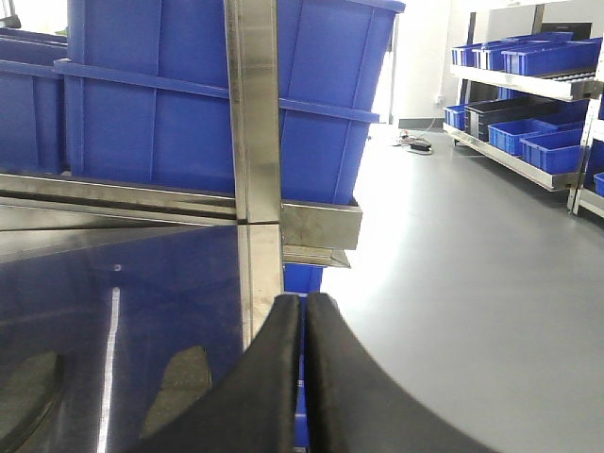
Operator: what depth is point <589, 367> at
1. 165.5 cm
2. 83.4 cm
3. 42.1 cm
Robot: 1
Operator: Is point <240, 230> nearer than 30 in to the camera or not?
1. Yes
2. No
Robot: 1
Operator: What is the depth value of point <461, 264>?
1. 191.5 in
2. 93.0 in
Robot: 2
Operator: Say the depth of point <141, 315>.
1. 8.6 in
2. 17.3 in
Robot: 2
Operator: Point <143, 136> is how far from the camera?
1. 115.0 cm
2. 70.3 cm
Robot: 2
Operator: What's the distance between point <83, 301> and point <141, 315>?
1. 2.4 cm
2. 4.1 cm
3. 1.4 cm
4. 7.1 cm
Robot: 4
